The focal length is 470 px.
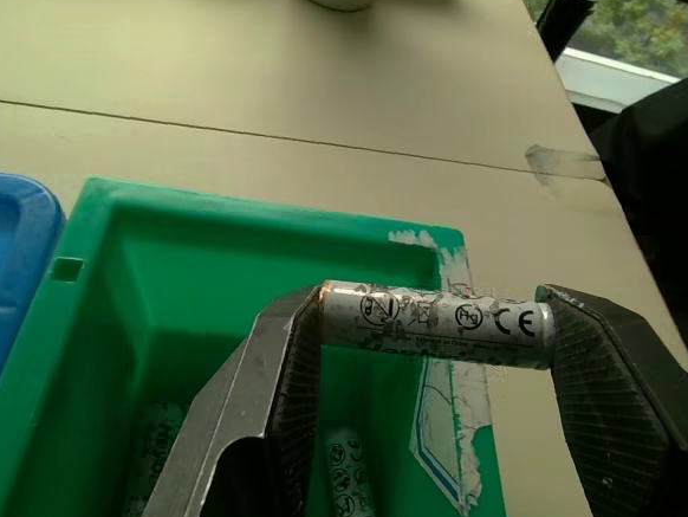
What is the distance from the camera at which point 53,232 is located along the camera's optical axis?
14.7 cm

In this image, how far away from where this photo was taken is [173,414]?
0.559ft

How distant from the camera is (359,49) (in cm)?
34.7

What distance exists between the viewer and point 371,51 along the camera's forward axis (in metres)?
0.349

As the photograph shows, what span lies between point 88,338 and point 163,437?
6.0cm

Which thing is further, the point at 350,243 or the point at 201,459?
the point at 350,243

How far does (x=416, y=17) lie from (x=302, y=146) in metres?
0.206

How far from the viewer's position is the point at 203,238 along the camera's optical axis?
0.141m

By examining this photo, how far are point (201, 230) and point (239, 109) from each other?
159mm

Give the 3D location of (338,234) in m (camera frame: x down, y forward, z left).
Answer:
(-0.007, 0.140, 0.002)

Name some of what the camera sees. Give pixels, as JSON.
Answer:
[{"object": "green bin", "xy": [121, 292]}]

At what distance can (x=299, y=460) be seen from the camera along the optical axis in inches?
2.73

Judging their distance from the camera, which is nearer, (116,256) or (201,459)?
(201,459)

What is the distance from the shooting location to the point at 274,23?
336 mm

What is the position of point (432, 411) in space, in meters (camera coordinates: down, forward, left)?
(0.041, 0.124, -0.024)

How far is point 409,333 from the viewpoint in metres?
0.094

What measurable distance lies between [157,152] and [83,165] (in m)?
0.035

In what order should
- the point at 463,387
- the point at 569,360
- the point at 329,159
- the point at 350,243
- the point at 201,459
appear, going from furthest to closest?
the point at 329,159 > the point at 350,243 > the point at 463,387 > the point at 569,360 > the point at 201,459
